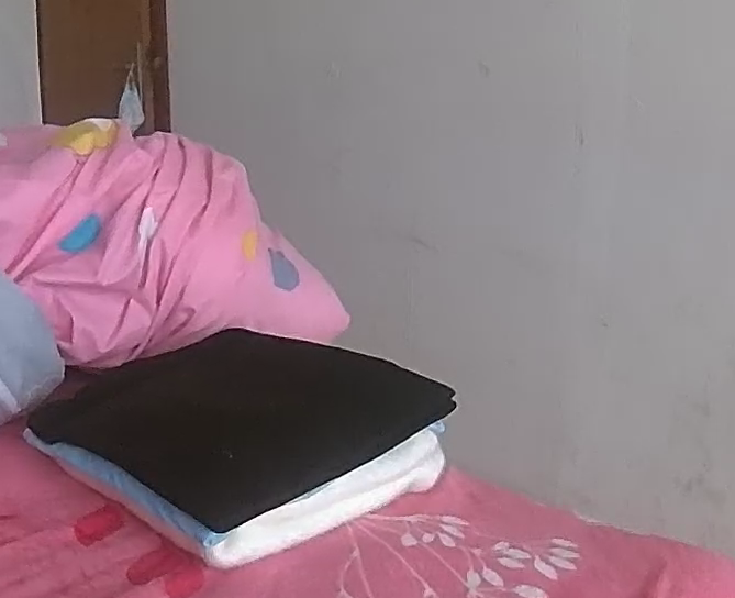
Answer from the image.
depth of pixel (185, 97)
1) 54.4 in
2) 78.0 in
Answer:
2)
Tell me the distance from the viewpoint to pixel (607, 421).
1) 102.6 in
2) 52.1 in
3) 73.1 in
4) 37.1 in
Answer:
2)
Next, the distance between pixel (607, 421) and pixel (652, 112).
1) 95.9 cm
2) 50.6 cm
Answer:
2)
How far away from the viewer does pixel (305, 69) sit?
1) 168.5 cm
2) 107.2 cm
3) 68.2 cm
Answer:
1)
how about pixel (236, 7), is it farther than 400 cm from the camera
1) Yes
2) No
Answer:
2)
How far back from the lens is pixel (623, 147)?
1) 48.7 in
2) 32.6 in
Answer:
1)
